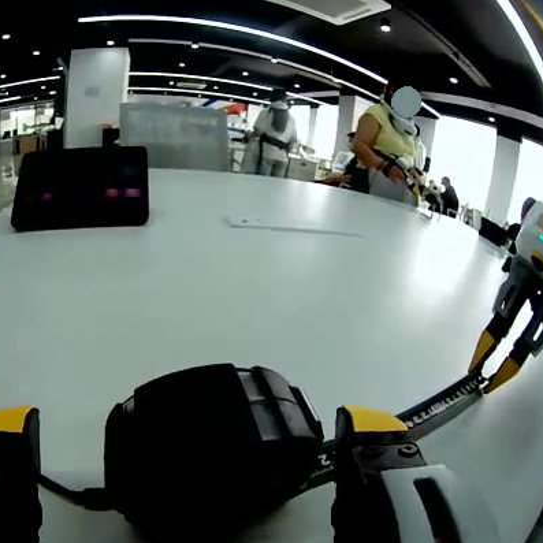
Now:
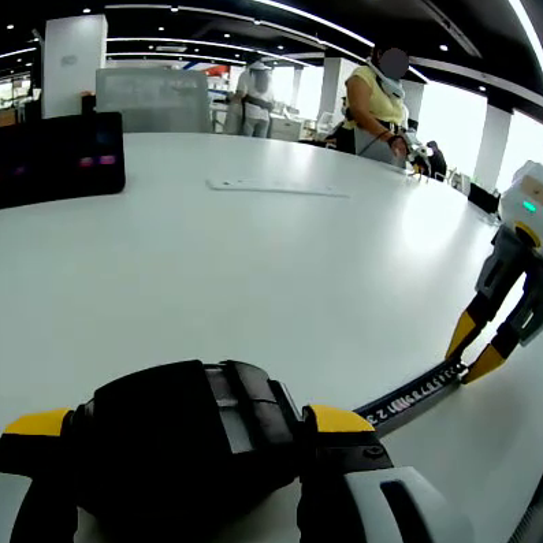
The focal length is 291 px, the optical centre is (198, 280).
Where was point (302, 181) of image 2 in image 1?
[318, 220]
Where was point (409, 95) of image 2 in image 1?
[422, 131]
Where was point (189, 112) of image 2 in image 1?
[208, 150]
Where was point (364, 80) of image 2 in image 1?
[376, 118]
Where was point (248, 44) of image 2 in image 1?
[265, 82]
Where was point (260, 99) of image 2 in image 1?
[277, 138]
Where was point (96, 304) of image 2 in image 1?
[121, 326]
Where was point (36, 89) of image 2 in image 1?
[58, 118]
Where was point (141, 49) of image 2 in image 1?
[162, 85]
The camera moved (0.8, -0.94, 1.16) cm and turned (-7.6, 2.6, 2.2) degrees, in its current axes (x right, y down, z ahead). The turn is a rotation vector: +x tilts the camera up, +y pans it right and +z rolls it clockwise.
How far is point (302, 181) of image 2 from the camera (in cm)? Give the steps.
In image 1: (318, 220)
Lens distortion: too large to triangulate
Estimated depth ≈ 57.8 cm
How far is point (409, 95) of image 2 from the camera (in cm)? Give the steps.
In image 1: (422, 131)
Lens distortion: too large to triangulate
Estimated depth ≈ 371.3 cm
